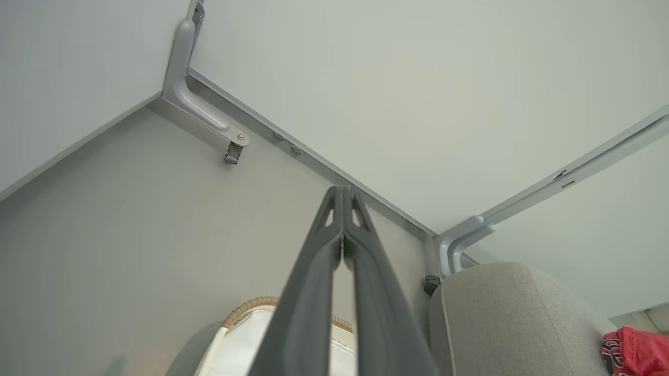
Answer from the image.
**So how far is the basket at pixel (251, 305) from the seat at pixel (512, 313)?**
Somewhere around 20 in.

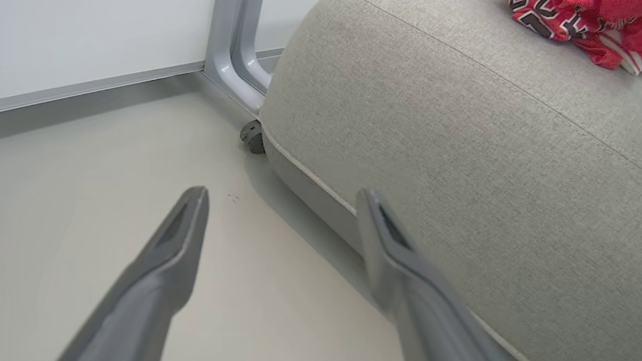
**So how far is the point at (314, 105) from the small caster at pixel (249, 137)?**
Somewhere around 9 in.

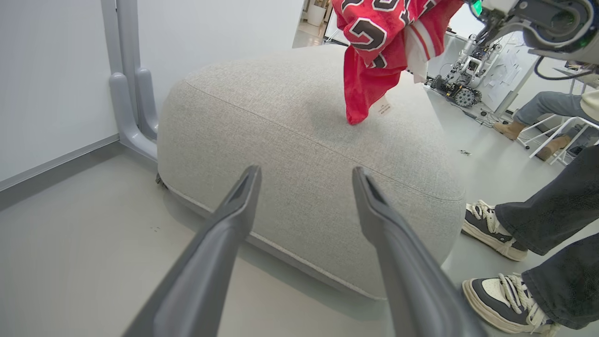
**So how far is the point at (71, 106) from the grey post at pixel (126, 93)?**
Somewhere around 5 in.

